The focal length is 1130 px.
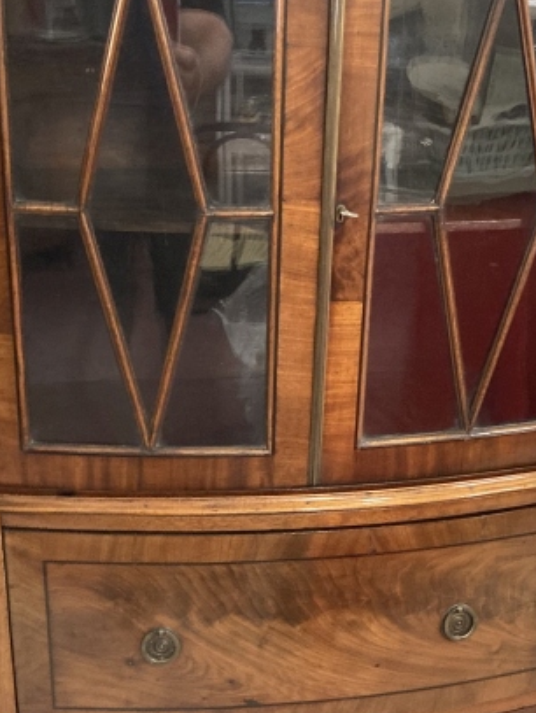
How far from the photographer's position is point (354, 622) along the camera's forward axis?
1.23 m

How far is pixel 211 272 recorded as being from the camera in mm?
1133

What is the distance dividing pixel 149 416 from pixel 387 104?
15.1 inches

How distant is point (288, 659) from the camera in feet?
4.00

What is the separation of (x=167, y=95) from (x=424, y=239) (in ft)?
0.95

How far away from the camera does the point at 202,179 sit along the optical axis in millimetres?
1104

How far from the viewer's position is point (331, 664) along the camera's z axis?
4.04 ft

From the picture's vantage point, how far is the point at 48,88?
1077 millimetres

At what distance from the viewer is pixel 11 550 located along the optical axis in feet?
3.85

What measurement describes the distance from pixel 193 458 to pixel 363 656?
300 millimetres

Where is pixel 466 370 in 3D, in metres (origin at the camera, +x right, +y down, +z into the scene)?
(0.21, 0.02, 1.22)

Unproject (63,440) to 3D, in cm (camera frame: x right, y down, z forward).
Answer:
(-21, 9, 117)

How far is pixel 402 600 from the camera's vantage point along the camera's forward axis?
1237mm

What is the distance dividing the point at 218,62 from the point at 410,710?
0.73 metres

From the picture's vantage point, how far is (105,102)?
1080mm

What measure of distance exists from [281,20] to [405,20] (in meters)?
0.12

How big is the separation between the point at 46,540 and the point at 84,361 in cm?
19

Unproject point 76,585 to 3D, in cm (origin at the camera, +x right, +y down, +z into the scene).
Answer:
(-20, 24, 118)
